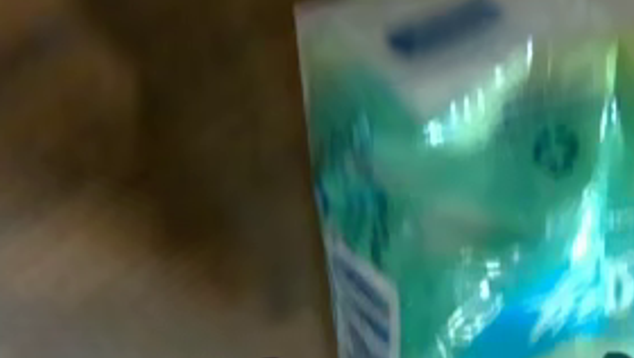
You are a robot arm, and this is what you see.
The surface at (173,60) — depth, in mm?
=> 82 mm
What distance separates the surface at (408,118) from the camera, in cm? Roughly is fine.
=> 7 cm
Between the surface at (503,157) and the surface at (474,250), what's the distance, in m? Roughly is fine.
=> 0.01 m
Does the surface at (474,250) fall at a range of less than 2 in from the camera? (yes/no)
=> No
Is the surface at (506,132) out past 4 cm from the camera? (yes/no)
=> Yes
